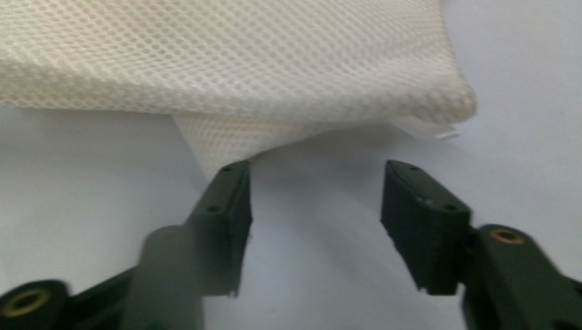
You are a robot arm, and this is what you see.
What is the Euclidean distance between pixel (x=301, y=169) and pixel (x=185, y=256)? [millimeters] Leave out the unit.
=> 108
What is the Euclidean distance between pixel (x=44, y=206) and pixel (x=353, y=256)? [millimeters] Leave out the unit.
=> 161
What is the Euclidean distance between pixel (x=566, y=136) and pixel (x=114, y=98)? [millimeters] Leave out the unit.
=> 232
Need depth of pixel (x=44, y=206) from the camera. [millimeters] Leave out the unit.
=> 156
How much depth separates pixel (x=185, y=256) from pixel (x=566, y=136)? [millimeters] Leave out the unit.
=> 109
